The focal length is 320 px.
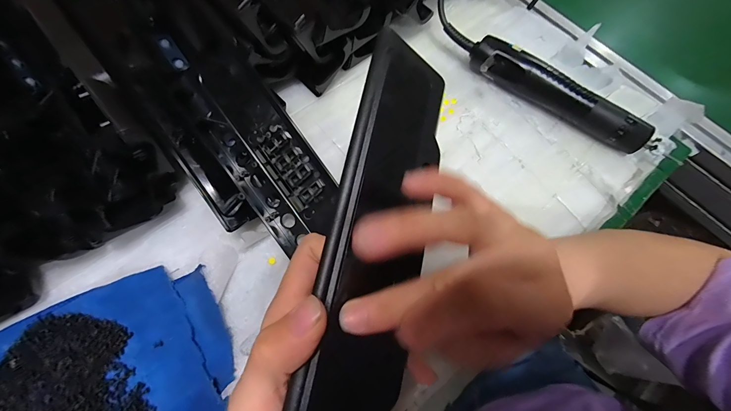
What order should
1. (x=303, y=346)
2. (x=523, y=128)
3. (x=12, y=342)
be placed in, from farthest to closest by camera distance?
(x=523, y=128) → (x=12, y=342) → (x=303, y=346)

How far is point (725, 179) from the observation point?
36.1 centimetres

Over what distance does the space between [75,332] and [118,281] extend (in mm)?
45

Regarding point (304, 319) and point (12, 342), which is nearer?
point (304, 319)

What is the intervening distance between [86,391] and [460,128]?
39.6 cm

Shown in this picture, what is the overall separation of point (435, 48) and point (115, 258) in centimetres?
39.8

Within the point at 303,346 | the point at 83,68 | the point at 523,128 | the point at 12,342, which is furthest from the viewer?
the point at 523,128

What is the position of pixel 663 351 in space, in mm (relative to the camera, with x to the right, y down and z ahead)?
(239, 117, 258)

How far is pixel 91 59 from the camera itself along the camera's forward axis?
23.1 cm

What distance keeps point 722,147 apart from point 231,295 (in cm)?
53.9

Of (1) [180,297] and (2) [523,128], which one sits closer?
(1) [180,297]

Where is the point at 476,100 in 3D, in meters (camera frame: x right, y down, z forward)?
(0.123, -0.116, 0.357)

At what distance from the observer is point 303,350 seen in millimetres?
131

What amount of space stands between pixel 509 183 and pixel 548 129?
3.27 inches

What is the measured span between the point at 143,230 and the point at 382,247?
27.3cm

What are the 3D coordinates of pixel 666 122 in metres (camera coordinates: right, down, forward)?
(0.346, -0.096, 0.370)

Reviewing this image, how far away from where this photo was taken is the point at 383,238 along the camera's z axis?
0.12 metres

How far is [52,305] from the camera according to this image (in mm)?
264

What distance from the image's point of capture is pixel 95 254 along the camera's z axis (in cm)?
28.5

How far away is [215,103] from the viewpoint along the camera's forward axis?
0.915 ft

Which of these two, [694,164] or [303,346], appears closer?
[303,346]

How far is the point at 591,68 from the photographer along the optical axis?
0.39 m

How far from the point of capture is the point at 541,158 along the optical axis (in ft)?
1.09
